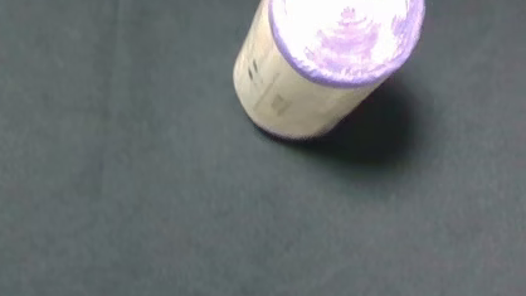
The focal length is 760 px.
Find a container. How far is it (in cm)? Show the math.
Location: (326, 37)
Edge pixels: (258, 6), (400, 67)
Size in pixels = √((400 - 258)² + (67 - 6)²) = 155 px
Real size ≈ 6.2 cm
Distance from the camera = focal length · real size / size in pixels = 760 · 6.2 / 155 = 30.4 cm
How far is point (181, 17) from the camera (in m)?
0.41
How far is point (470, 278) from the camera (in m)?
0.41
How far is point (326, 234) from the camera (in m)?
0.40
